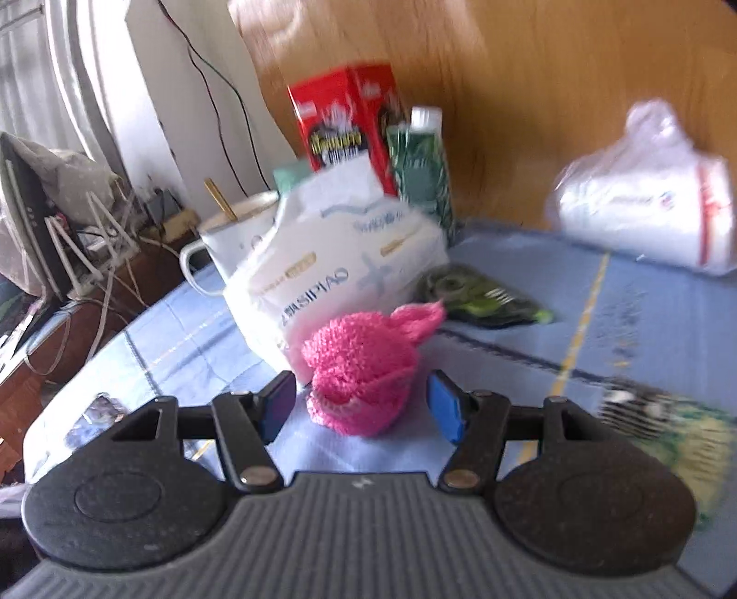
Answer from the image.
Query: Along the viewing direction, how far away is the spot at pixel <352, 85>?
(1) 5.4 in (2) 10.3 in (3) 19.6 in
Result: 2
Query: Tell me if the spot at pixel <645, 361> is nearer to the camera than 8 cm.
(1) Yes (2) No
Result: 2
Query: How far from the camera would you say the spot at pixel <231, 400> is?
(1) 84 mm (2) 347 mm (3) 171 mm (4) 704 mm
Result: 1
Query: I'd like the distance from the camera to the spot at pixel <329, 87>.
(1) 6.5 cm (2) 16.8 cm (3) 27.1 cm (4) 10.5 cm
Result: 3
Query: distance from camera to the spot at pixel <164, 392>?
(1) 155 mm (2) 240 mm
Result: 2
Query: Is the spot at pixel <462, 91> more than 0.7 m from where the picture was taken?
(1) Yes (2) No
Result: 2
